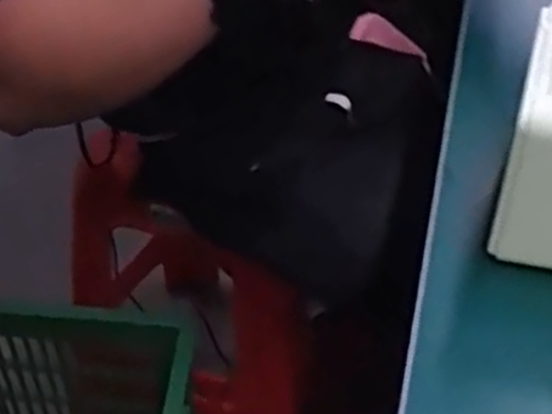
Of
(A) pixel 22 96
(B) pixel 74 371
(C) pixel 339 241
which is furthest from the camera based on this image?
(B) pixel 74 371

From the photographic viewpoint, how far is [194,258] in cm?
140.1

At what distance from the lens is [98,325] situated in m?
0.907

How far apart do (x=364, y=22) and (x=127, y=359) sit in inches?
18.07

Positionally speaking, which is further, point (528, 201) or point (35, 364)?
point (35, 364)

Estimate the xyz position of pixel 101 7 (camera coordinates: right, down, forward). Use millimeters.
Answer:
(-114, -130, 542)

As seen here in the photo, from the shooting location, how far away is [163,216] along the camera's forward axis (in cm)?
99.5

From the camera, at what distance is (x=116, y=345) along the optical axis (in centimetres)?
92.8

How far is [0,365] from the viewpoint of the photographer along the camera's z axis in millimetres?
984

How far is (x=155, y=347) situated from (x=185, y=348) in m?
0.059

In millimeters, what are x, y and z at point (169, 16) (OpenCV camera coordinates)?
(-71, -126, 551)

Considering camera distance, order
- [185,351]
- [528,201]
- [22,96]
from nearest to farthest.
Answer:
[528,201]
[22,96]
[185,351]

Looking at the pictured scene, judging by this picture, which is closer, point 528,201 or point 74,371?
point 528,201

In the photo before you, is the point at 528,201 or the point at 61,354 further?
the point at 61,354

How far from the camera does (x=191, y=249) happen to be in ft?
4.543

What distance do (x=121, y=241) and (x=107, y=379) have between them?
0.308m

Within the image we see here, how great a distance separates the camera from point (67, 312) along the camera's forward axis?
900 mm

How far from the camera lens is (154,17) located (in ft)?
1.805

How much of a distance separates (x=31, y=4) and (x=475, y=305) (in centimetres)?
34.0

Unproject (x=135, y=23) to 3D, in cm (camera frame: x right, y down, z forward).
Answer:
(-9.4, -12.2, 55.2)

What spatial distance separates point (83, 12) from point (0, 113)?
0.114 m

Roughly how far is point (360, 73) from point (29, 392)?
550 millimetres

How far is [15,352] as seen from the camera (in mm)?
955
